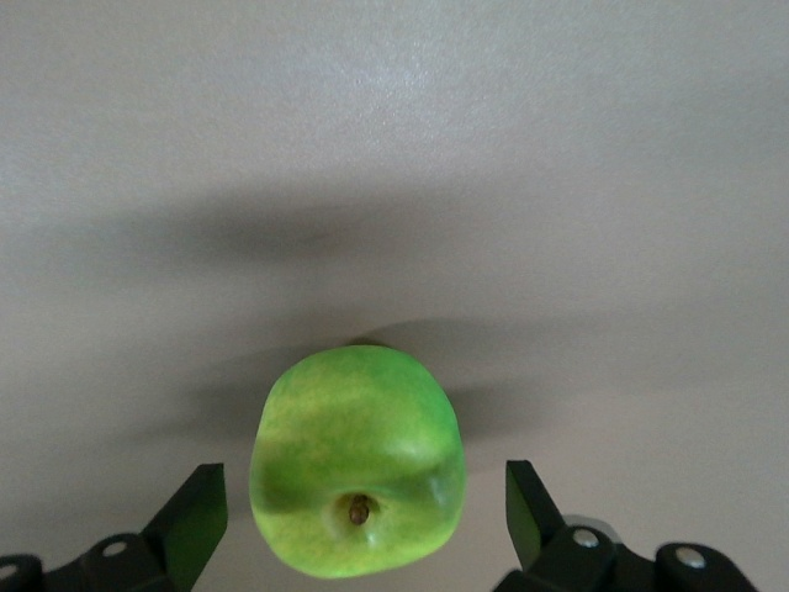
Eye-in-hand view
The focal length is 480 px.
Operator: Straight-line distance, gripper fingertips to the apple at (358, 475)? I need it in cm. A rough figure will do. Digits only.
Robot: 1
